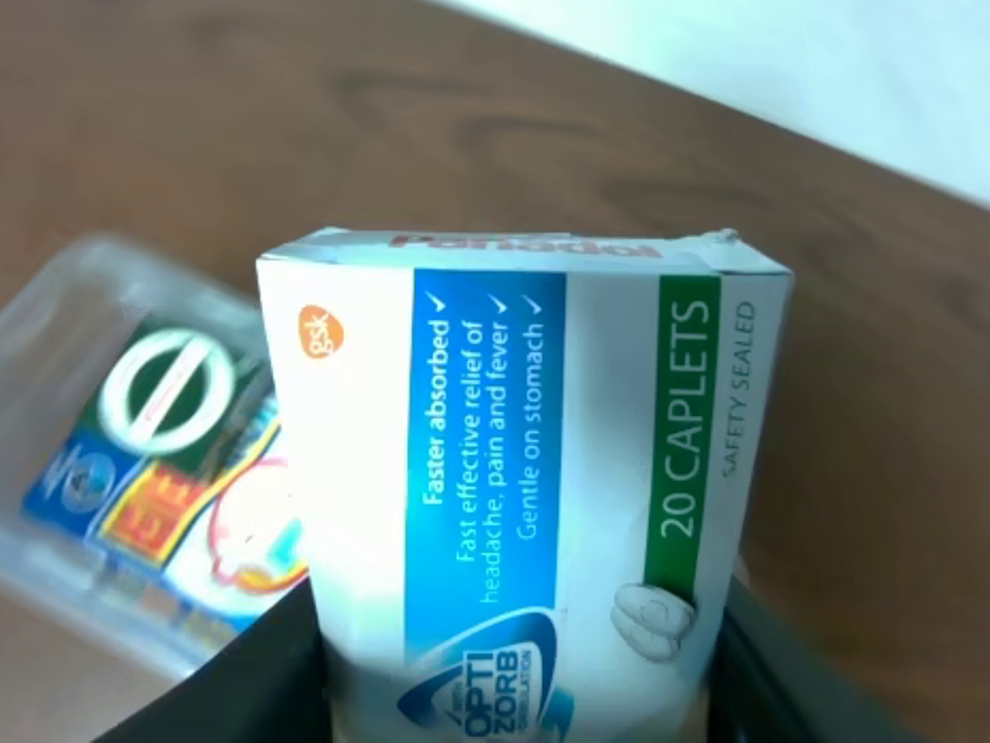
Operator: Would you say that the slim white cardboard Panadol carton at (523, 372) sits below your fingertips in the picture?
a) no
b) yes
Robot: a
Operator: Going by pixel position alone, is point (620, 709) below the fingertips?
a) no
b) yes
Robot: b
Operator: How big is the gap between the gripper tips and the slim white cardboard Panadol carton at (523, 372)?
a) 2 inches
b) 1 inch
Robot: a
